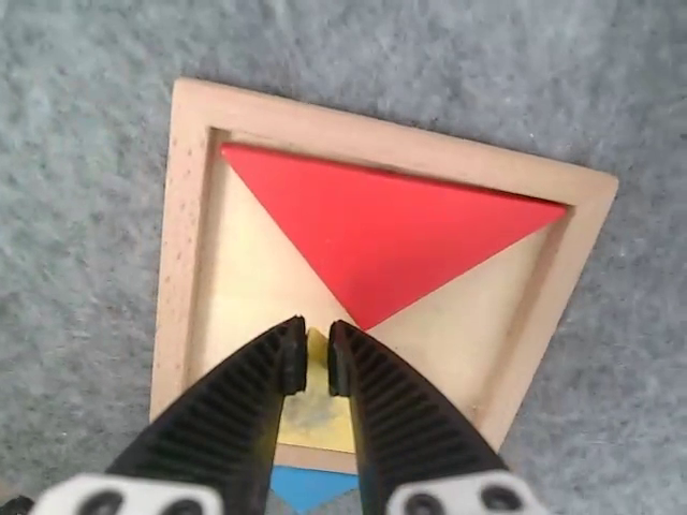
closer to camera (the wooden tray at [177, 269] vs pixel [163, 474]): pixel [163, 474]
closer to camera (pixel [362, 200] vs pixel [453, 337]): pixel [362, 200]
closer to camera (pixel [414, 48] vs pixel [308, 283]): pixel [414, 48]
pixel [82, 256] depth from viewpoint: 5.9 inches
